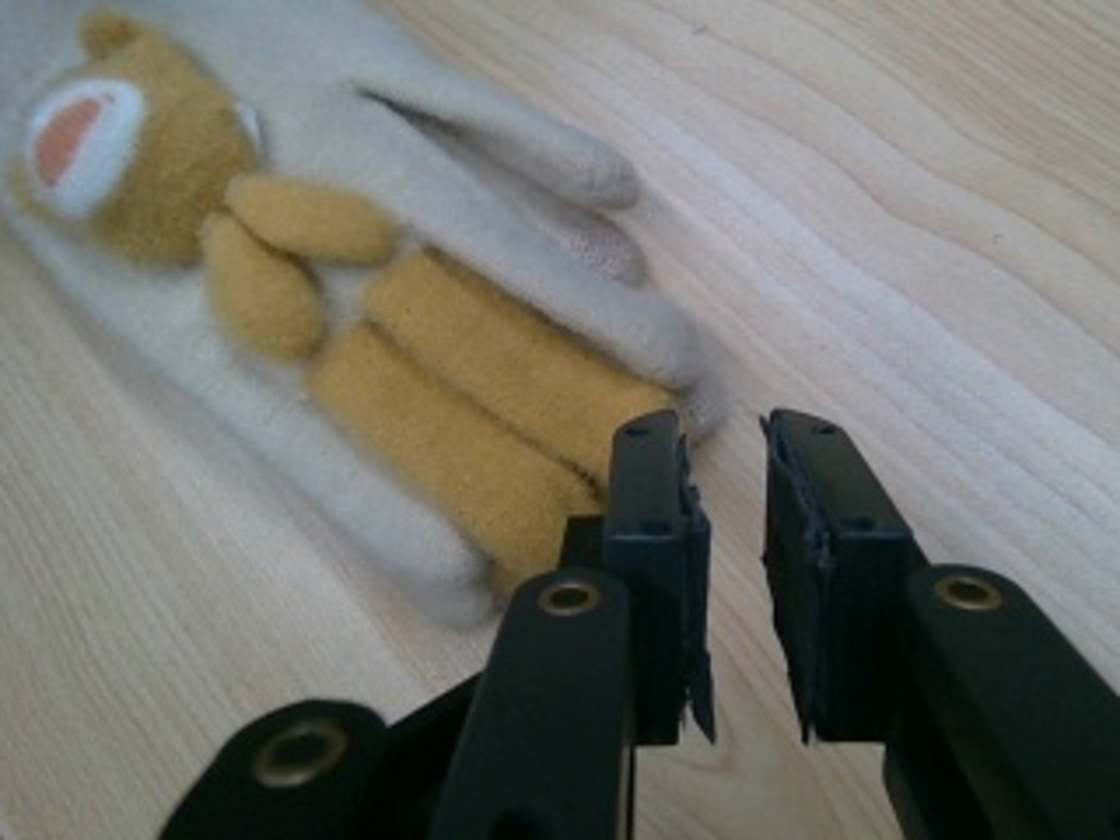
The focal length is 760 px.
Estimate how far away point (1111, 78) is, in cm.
18.1
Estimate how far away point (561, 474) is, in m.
0.14
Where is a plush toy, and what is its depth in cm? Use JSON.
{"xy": [250, 201], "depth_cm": 13.9}
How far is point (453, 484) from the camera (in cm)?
14.1
